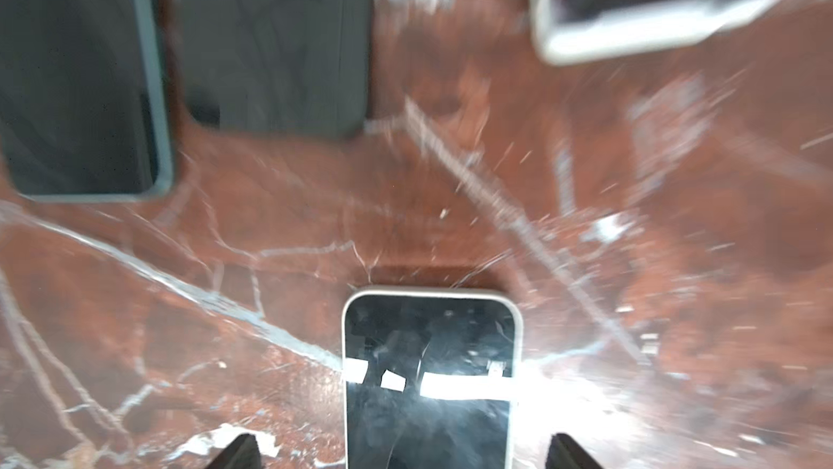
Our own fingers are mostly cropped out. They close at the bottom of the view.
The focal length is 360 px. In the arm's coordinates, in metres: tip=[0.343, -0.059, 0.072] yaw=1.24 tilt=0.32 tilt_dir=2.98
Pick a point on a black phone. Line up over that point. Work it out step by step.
Black phone: pixel (429, 344)
Where the gripper would land: (408, 362)
Gap right in the image ≈ 0.009 m
Gap up in the image ≈ 0.007 m
Image right, in the arm's axes = (cos(yaw), sin(yaw)) = (cos(1.24), sin(1.24)) = (0.325, 0.946)
Image up, in the arm's axes = (-sin(yaw), cos(yaw)) = (-0.946, 0.325)
Move = gap right × image right + gap up × image up = 0.009 × (0.325, 0.946) + 0.007 × (-0.946, 0.325) = (-0.004, 0.011) m
New position = tip + move = (0.343, -0.059) + (-0.004, 0.011) = (0.339, -0.048) m
Distance to move = √((-0.004)² + 0.011²) = 0.012 m
Lined up before the move (within 0.02 m)? 0.012 < 0.02, so yes
